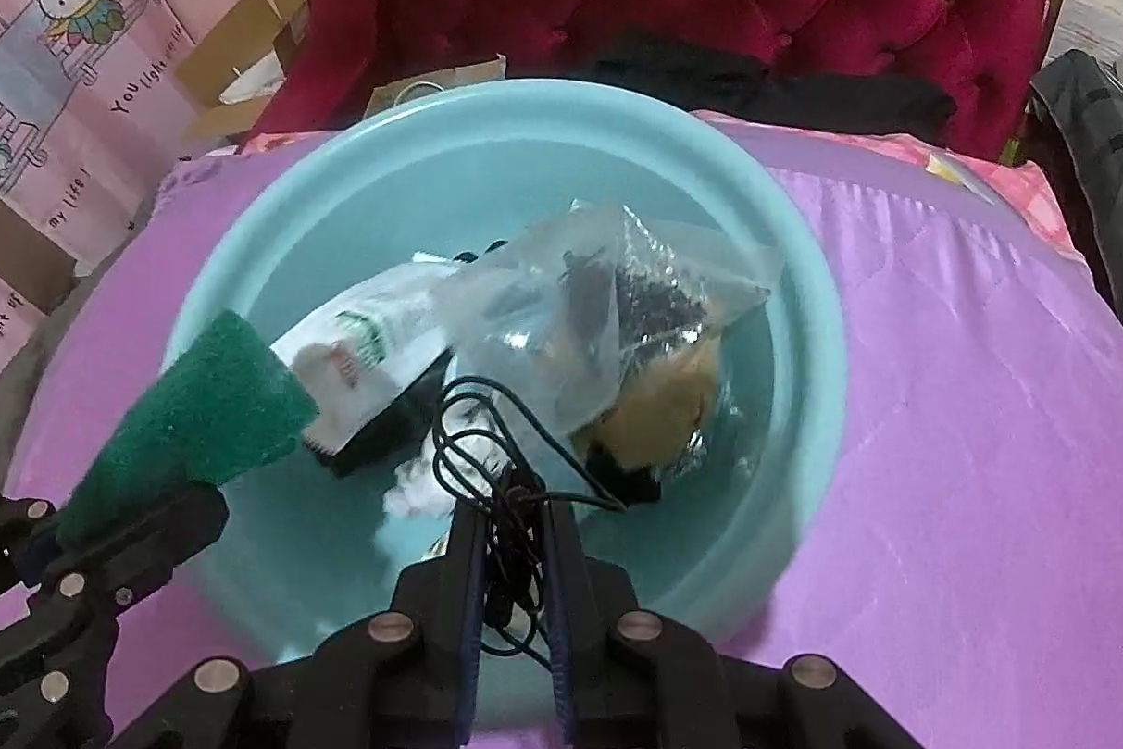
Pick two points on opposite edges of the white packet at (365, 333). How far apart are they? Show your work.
True size ≈ 4.7 cm
Edges: (333, 298), (411, 383)
Size in the image = √((411 - 333)² + (383 - 298)²) = 115 px
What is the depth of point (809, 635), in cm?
20.0
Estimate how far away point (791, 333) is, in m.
0.18
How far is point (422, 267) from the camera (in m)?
0.25
